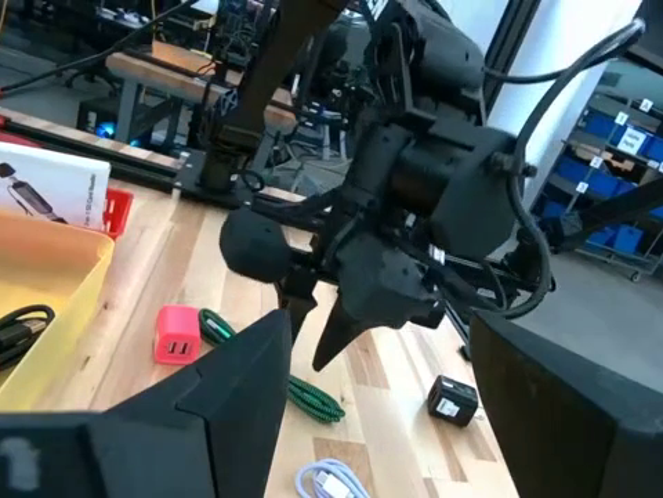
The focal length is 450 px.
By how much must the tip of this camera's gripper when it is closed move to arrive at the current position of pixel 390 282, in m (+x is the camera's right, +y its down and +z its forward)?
(0.024, 0.001, 0.174)

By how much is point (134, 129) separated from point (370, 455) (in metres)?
2.084

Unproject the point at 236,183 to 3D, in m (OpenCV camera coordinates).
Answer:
(-0.160, -0.111, 0.764)

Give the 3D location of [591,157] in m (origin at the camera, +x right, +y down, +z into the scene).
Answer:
(2.621, -0.924, 4.420)

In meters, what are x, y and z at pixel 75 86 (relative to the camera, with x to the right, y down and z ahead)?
(-2.455, -1.555, 4.332)

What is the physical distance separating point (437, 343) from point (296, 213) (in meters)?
0.329

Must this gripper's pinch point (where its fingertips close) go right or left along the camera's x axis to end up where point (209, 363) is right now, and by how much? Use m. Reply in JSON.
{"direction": "left", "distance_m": 0.034}

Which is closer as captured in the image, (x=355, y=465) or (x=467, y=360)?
(x=355, y=465)

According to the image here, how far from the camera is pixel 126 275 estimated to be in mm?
470

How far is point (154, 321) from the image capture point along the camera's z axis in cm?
42.1

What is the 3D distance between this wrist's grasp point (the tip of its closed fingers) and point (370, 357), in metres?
0.395

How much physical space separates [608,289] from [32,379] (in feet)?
16.524

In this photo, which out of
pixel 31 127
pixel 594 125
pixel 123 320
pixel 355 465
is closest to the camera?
pixel 355 465

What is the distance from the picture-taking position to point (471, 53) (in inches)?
12.20

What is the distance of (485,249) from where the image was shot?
0.274 metres

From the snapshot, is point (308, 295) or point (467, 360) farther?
point (467, 360)

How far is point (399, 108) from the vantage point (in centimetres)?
28.4

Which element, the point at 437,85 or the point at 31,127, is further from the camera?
the point at 31,127

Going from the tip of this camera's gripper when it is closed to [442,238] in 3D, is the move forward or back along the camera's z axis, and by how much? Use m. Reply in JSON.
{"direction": "forward", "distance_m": 0.153}

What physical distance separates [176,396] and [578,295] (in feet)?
14.351

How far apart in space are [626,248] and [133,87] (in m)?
5.264

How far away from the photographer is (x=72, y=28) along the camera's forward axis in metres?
3.719

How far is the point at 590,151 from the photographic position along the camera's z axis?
174.33 inches

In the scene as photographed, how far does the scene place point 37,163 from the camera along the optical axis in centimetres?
40.7

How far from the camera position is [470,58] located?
307 mm

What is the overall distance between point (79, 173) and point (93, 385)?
0.668 feet

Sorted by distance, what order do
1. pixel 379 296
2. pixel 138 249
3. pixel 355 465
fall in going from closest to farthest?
pixel 379 296 → pixel 355 465 → pixel 138 249
